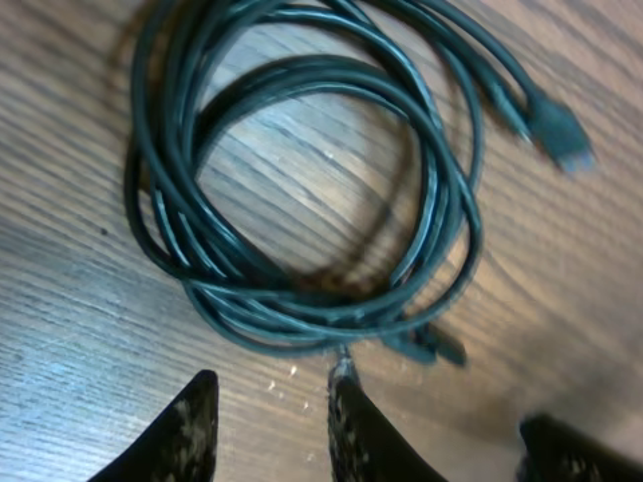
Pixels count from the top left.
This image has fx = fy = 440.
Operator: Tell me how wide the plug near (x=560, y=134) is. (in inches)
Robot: 0.8 inches
